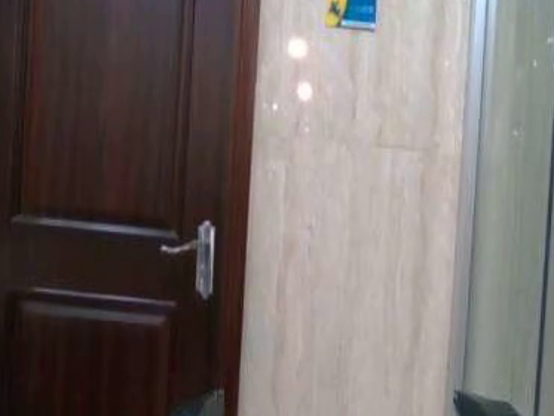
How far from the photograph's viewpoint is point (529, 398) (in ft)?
2.565

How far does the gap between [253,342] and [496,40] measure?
77.7cm

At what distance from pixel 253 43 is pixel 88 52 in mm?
445

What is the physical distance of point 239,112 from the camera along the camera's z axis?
1.155 m

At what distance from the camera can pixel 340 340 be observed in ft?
3.744

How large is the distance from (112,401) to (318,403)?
1.797ft

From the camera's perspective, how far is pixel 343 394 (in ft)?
3.737

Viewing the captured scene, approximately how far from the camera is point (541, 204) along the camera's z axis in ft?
3.403

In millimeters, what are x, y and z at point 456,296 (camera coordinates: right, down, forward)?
(426, 157, 1101)

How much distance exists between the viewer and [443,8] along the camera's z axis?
114.8 cm

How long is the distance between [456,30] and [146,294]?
91.8 cm

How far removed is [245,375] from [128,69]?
65.5cm

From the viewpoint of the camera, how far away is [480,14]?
1.122 meters

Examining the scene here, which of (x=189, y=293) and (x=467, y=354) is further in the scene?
(x=189, y=293)

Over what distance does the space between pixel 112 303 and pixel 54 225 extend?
212 mm

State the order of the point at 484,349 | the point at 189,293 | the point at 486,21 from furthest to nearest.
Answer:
the point at 189,293, the point at 486,21, the point at 484,349

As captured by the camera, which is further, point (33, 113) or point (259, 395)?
point (33, 113)

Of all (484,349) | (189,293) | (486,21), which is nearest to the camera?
(484,349)

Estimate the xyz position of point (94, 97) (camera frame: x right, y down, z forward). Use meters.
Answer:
(-0.462, -0.210, 1.291)

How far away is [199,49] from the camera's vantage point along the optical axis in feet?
4.167

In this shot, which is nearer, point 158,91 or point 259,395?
point 259,395

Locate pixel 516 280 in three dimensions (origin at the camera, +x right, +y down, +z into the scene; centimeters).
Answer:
(48.8, 11.0, 93.9)

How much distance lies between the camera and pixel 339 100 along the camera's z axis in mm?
1156
